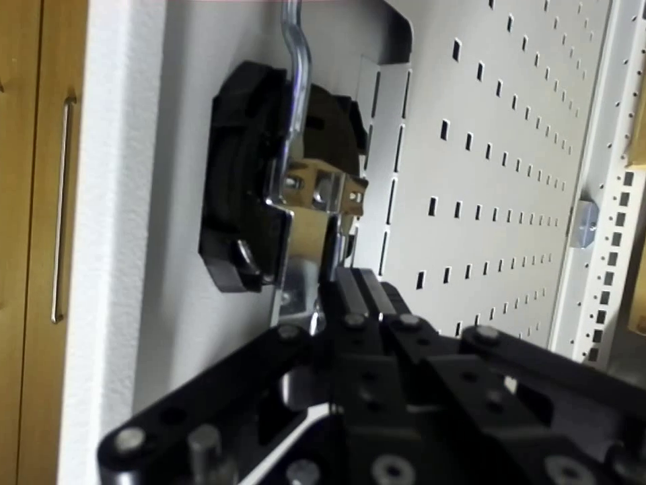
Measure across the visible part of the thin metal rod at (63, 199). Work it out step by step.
Actual size ≈ 67.5 cm
Edge pixels: (56, 323), (69, 96)
Apparent size = sqrt((69 - 56)^2 + (323 - 96)^2) = 227 px
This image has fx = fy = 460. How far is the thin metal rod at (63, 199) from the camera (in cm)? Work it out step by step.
Distance = focal length * actual size / apparent size = 460 * 67.5 / 227 = 136.8 cm
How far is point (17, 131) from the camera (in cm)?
135.9
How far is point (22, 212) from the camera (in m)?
1.377
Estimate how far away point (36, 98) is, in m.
1.343
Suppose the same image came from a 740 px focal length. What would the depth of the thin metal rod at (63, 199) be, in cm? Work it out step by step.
Distance = focal length * actual size / apparent size = 740 * 67.5 / 227 = 220.0 cm
